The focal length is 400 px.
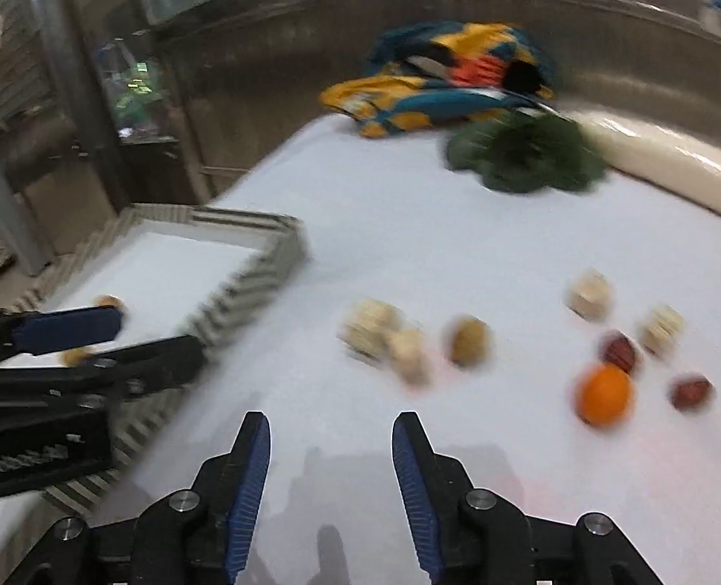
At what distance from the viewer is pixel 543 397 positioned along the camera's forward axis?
7.50 inches

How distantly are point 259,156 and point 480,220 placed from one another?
0.833 metres

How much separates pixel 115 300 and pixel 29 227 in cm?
254.5

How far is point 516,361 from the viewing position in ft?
0.695

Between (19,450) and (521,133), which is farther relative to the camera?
(521,133)

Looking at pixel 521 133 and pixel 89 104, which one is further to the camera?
pixel 89 104

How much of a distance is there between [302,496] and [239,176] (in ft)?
3.582

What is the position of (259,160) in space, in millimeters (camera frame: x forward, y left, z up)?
(1021, 268, 363)

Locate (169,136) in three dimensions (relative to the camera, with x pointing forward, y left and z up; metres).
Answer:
(1.374, 0.740, 0.638)

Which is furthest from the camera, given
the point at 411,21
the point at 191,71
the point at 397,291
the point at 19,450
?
the point at 191,71

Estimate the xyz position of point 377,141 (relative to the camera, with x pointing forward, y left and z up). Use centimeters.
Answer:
(49.6, -2.4, 19.8)

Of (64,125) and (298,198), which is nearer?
(298,198)

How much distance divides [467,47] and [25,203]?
251.3cm

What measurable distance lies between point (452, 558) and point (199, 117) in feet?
3.994

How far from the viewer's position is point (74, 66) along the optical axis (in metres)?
1.254

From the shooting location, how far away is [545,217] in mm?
316

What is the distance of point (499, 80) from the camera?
19.03 inches

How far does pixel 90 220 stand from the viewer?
175.8 cm

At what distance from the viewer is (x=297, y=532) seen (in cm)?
15.3

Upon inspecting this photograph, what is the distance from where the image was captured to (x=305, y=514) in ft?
0.525

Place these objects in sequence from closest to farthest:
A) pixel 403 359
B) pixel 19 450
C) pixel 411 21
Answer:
pixel 19 450 → pixel 403 359 → pixel 411 21

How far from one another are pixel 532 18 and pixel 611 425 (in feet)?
1.951

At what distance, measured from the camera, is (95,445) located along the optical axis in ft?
0.246
